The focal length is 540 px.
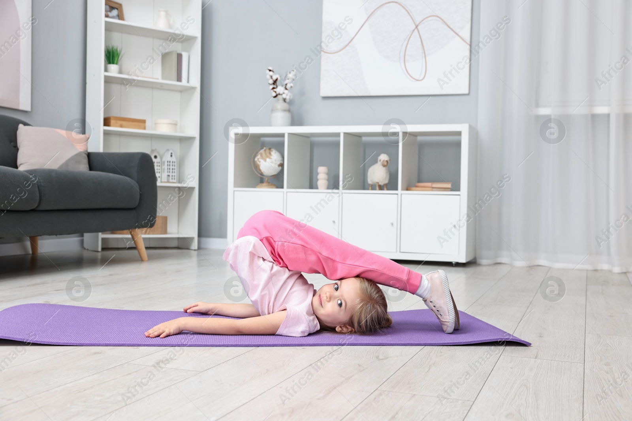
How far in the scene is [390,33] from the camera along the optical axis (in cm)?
332

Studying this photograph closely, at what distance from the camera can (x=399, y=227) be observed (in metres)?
2.97

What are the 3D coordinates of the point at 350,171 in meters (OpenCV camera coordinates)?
(0.20, -0.23, 3.20)

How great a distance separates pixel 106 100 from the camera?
3.49 metres

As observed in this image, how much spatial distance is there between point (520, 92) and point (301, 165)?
53.0 inches

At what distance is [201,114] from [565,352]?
3.07m

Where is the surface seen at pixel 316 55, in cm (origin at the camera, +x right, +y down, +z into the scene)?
(1, -101, 353)

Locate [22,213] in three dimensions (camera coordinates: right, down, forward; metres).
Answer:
(-1.17, 0.01, 2.16)

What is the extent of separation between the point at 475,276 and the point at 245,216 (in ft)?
4.67

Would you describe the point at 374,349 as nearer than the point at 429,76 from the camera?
Yes

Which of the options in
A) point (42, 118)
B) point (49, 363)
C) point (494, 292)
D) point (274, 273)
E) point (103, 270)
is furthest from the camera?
point (42, 118)

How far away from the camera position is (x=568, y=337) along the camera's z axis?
1.43 meters

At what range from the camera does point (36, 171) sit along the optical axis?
221 cm

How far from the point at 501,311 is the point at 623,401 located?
2.65 ft

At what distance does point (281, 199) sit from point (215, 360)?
210cm

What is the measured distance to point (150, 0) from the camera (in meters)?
3.64

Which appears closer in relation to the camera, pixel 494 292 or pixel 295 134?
pixel 494 292

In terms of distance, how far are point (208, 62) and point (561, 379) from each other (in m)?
3.32

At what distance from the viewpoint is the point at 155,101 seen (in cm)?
370

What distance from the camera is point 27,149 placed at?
106 inches

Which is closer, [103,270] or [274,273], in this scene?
[274,273]

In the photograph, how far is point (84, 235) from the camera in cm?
349

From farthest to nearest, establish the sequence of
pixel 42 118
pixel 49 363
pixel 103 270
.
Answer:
pixel 42 118 > pixel 103 270 > pixel 49 363
